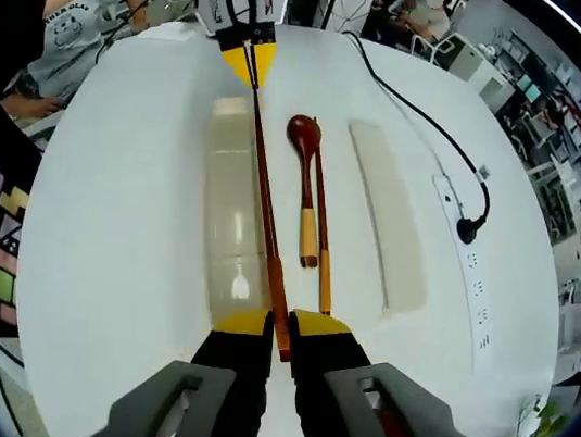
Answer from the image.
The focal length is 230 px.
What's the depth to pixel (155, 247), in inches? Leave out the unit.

6.9

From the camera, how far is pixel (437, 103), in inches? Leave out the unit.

15.1

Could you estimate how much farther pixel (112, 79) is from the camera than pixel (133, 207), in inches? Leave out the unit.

2.3

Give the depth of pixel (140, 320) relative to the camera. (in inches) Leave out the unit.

5.9

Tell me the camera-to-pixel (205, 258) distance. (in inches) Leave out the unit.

7.2

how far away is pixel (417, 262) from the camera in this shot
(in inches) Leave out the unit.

8.7

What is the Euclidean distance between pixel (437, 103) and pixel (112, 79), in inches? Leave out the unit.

25.3

